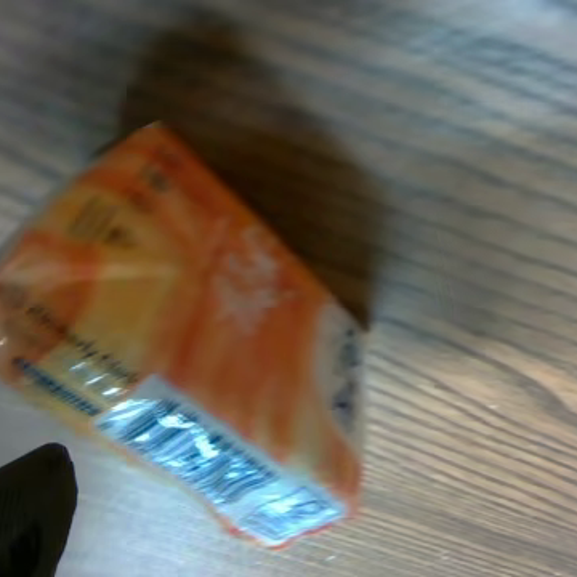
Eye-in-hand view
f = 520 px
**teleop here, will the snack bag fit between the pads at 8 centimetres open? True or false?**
True

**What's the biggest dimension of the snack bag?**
About 7.4 centimetres

